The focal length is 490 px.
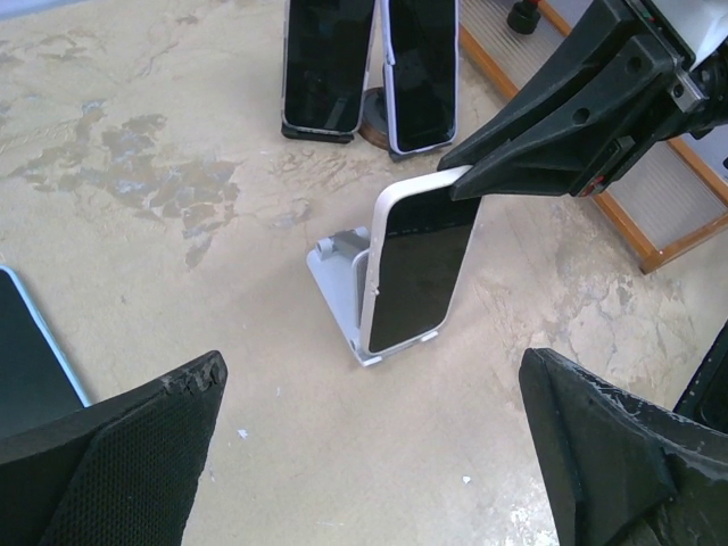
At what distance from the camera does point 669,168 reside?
0.563 meters

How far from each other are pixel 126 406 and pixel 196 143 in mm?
411

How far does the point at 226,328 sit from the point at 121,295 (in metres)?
0.082

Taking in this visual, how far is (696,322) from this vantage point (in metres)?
0.462

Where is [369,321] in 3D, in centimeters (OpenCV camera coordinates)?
(0.4, 3.2, 32.9)

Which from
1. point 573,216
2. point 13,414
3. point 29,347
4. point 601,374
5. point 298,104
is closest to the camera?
point 13,414

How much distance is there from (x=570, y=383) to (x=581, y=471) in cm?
2.0

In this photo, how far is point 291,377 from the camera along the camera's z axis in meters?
0.373

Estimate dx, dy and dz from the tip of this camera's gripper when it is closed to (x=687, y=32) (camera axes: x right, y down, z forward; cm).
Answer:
(14.5, -13.9, 6.6)

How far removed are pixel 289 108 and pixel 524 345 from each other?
11.93 inches

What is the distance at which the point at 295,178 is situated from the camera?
469 mm

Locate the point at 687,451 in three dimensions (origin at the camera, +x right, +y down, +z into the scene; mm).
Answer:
(50, 27, 70)

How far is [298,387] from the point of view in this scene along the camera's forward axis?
0.370m

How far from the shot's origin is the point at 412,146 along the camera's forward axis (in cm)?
48.8

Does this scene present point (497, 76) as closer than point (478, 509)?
No

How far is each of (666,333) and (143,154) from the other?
517mm

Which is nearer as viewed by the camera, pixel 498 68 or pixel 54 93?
pixel 54 93

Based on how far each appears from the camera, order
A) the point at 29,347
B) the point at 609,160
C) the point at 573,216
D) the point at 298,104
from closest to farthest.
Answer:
1. the point at 609,160
2. the point at 29,347
3. the point at 298,104
4. the point at 573,216

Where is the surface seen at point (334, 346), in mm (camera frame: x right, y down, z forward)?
(-22, 58, 391)

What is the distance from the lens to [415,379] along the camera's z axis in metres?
0.387

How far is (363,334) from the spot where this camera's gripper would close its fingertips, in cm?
20.0

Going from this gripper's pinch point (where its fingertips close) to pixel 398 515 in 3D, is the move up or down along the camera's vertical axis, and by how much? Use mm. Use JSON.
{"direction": "down", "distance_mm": 142}

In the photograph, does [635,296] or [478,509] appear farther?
[635,296]

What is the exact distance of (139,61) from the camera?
51.1 centimetres

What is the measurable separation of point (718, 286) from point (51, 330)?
61.6cm

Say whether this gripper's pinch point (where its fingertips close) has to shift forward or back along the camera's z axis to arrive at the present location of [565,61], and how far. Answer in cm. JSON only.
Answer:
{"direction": "forward", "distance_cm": 9.6}

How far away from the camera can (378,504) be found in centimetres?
33.7
